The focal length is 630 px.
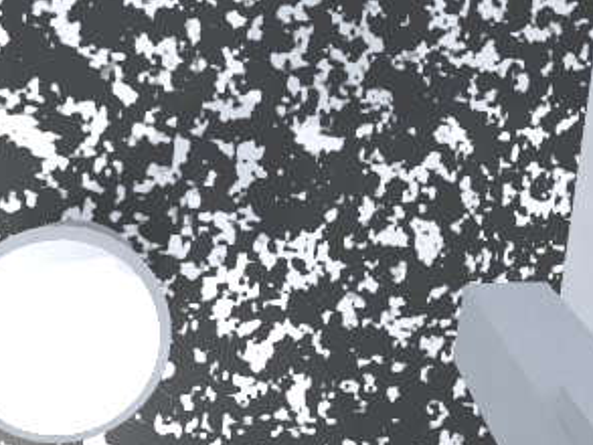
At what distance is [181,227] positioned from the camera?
1.007 ft

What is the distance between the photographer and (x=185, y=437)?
0.31 metres

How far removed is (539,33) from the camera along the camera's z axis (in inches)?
14.34

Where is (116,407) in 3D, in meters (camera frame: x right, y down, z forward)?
(-0.054, 0.056, 0.181)

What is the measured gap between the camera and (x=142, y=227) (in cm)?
30.1

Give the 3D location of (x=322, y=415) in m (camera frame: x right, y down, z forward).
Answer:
(0.013, 0.103, 0.332)

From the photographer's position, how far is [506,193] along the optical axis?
1.184ft

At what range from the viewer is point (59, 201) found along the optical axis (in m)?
0.29

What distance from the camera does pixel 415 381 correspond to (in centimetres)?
34.7

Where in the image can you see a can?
[59,332]

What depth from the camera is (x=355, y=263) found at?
1.100 feet
